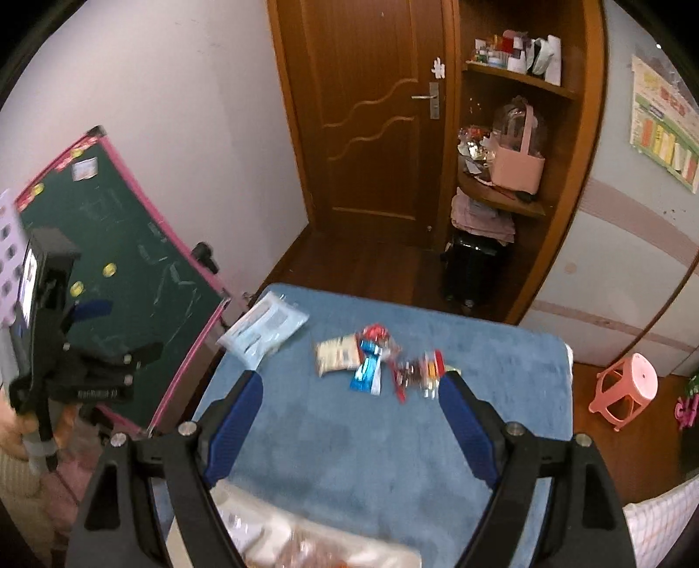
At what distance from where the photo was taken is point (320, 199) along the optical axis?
163.1cm

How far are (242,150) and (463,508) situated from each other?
1.397 metres

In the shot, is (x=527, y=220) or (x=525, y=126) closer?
(x=525, y=126)

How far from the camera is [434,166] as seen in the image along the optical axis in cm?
121.7

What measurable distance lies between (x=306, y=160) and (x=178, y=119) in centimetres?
88.5

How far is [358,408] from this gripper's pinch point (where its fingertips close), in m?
0.299

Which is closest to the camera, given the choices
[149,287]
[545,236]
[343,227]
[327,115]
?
[149,287]

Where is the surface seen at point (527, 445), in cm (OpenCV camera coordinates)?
(5.6, 4.6, 6.2)

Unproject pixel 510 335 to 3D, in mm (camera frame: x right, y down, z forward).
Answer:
(310, 66, 444)

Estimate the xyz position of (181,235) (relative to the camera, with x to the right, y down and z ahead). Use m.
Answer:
(-0.639, -0.251, 0.848)

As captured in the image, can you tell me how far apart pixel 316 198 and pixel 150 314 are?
1328mm

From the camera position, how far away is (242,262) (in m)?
1.250

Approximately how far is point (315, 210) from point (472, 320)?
147.2 cm

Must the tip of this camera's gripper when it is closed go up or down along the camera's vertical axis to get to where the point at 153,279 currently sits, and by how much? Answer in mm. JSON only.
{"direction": "up", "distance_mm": 93}

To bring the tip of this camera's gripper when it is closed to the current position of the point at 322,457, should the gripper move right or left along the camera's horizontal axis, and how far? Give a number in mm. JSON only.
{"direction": "left", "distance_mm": 42}

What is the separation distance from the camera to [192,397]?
102.9 centimetres

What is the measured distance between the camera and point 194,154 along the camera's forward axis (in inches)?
30.70

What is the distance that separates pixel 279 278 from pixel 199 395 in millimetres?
815

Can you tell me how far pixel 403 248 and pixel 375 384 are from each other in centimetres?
134.3

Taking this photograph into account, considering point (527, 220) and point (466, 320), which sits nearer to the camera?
point (466, 320)

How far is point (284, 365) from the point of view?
17.99 inches

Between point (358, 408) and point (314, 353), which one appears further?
point (314, 353)

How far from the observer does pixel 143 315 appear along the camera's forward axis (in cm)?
53.3

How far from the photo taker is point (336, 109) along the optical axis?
1129 mm

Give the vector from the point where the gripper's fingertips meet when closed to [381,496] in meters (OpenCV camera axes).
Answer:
(0.043, 0.240, 0.174)

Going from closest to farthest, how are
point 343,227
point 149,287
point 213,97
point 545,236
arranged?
point 149,287
point 545,236
point 213,97
point 343,227

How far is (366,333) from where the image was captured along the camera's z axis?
44.7 centimetres
